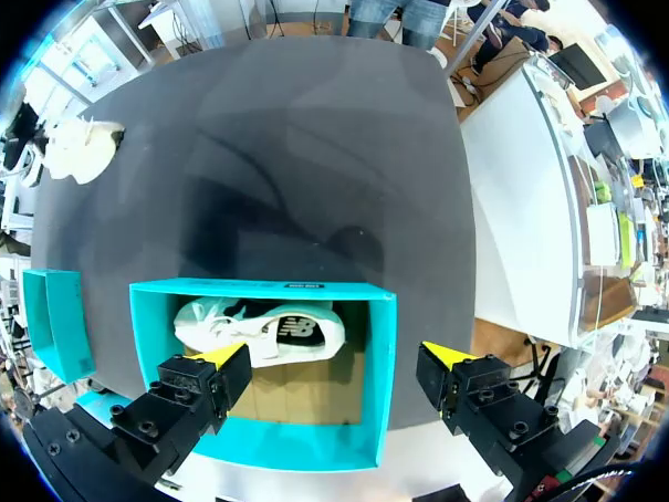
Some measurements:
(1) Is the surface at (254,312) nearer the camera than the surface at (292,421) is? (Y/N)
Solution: Y
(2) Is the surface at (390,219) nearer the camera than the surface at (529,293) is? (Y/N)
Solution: Y
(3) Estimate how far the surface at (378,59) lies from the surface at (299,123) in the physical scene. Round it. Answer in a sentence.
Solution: Going straight from the surface at (299,123) to the surface at (378,59) covers 12 in.
